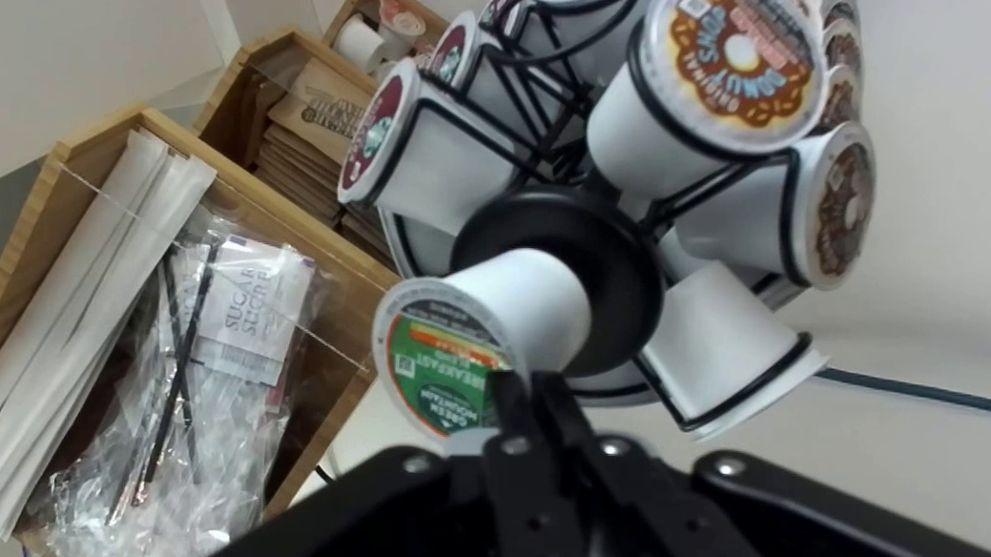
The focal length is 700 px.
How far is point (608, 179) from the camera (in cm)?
20.9
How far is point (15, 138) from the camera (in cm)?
36.6
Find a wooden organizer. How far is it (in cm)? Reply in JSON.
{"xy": [92, 158], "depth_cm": 31.0}
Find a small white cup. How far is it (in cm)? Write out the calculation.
Location: (719, 346)
Edges: (675, 285), (765, 407)
Apparent span = sqrt((765 - 675)^2 + (407 - 285)^2) = 152 px
Real span ≈ 4.5 cm
Depth = focal length * real span / apparent span = 700 * 4.5 / 152 = 20.7 cm
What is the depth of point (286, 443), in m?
0.365
